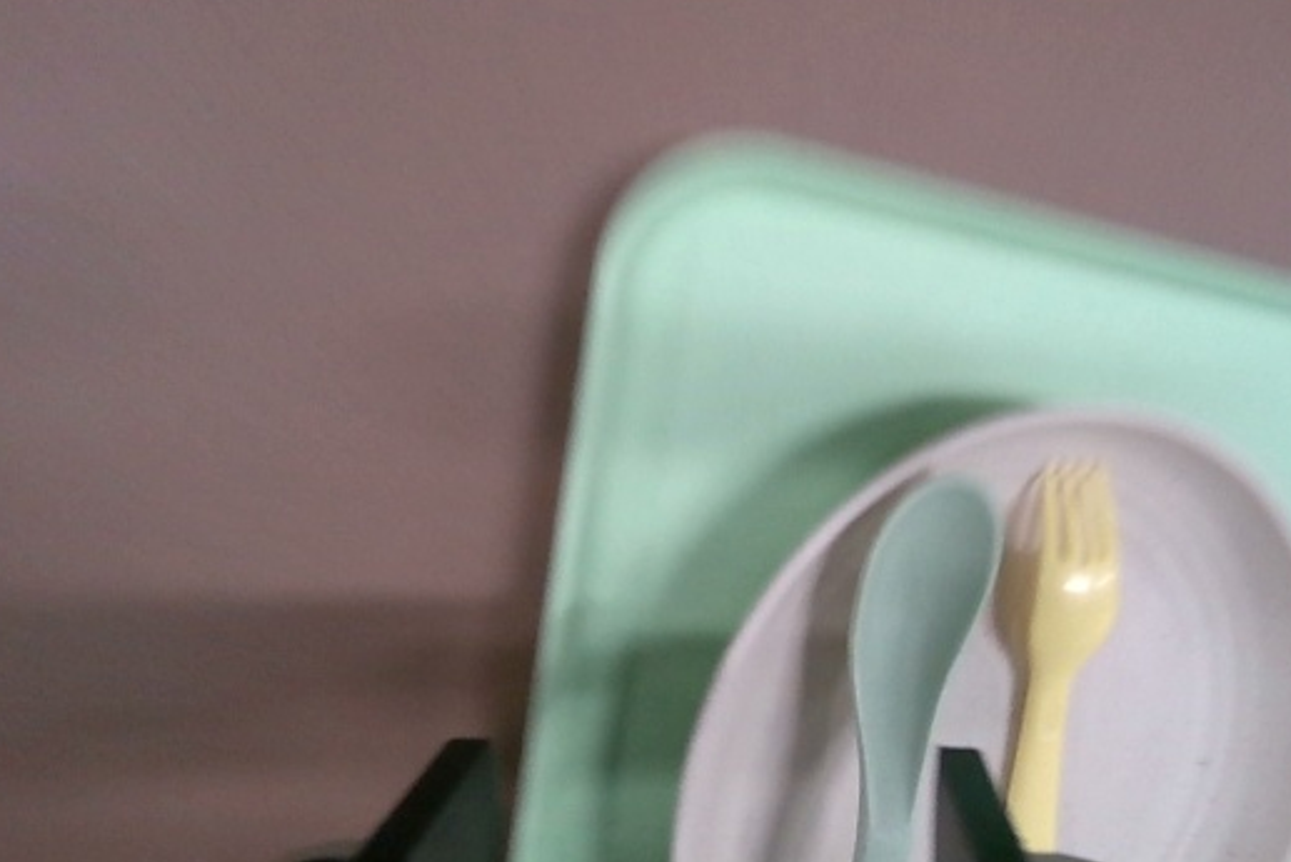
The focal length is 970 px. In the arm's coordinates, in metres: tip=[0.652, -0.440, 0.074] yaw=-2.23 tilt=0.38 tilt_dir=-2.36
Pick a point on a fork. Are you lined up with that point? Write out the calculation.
Fork: pixel (1055, 618)
Where the gripper would land: (623, 682)
Error right in the image ≈ 0.107 m
Error up in the image ≈ 0.007 m
Image right, in the arm's axes = (cos(yaw), sin(yaw)) = (cos(-2.23), sin(-2.23)) = (-0.612, -0.790)
Image up, in the arm's axes = (-sin(yaw), cos(yaw)) = (0.790, -0.612)
Move = error right * image right + error up * image up = 0.107 * (-0.612, -0.790) + 0.007 * (0.790, -0.612) = (-0.060, -0.089) m
New position = tip + move = (0.652, -0.440) + (-0.060, -0.089) = (0.592, -0.529) m
Length of the move = sqrt((-0.060)^2 + (-0.089)^2) = 0.107 m
Lined up (within 0.02 m)? 0.107 >= 0.02, so no
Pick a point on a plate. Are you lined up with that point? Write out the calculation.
Plate: pixel (1214, 670)
Where the gripper would land: (623, 682)
Error right in the image ≈ 0.175 m
Error up in the image ≈ -0.021 m
Image right, in the arm's axes = (cos(yaw), sin(yaw)) = (cos(-2.23), sin(-2.23)) = (-0.612, -0.790)
Image up, in the arm's axes = (-sin(yaw), cos(yaw)) = (0.790, -0.612)
Move = error right * image right + error up * image up = 0.175 * (-0.612, -0.790) + (-0.021) * (0.790, -0.612) = (-0.124, -0.125) m
New position = tip + move = (0.652, -0.440) + (-0.124, -0.125) = (0.528, -0.565) m
Length of the move = sqrt((-0.124)^2 + (-0.125)^2) = 0.176 m
Lined up (within 0.02 m)? 0.176 >= 0.02, so no
